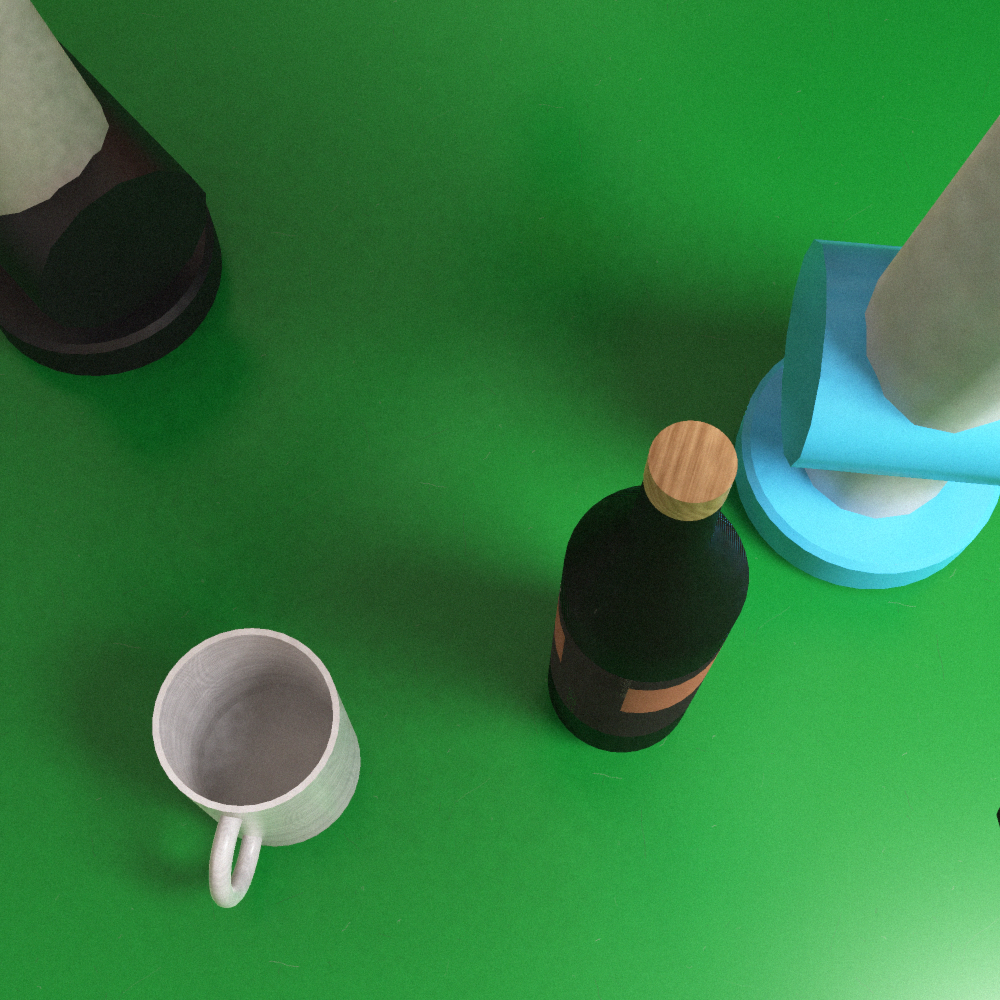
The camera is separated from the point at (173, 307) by 0.799m.
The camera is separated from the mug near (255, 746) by 0.740m.
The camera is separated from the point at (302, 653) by 0.657m.
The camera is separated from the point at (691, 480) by 0.475m.
